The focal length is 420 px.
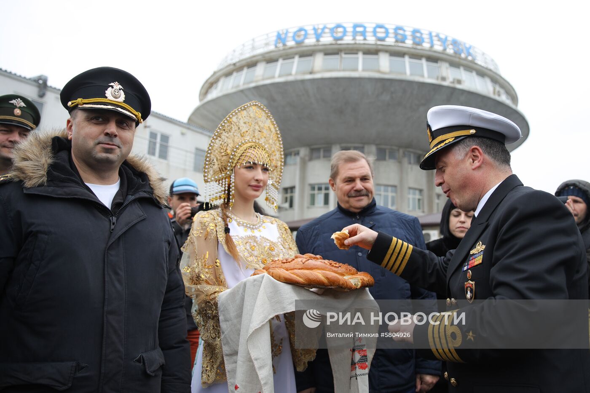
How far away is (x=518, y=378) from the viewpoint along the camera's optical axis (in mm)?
1879

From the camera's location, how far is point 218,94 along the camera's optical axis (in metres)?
30.0

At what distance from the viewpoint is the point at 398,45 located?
91.4 ft

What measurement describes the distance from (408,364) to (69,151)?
275 cm

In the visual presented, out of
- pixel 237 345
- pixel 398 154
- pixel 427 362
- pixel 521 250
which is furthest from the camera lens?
pixel 398 154

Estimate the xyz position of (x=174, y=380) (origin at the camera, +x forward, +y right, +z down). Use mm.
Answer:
(2387, -687, 1049)

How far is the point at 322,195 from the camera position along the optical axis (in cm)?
3195

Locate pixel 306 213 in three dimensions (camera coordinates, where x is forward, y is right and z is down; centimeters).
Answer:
(3188, 85, 129)

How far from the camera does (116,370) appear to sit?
2006mm

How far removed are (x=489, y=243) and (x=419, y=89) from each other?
26.8 m

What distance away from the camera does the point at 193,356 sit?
4867 millimetres

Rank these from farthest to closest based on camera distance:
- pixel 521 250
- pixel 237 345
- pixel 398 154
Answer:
pixel 398 154 > pixel 237 345 > pixel 521 250

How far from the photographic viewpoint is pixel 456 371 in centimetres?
213

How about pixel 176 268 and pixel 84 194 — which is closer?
pixel 84 194

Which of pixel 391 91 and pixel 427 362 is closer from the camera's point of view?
pixel 427 362

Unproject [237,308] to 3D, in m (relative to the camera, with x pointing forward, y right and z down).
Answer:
(2.52, -0.35, 0.68)

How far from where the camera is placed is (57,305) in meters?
1.93

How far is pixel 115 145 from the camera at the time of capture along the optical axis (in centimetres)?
232

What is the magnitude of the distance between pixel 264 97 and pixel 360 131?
7.38 m

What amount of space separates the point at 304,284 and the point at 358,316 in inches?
21.5

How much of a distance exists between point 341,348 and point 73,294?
154 centimetres

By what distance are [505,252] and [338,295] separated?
37.7 inches

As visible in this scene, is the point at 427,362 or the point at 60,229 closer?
the point at 60,229
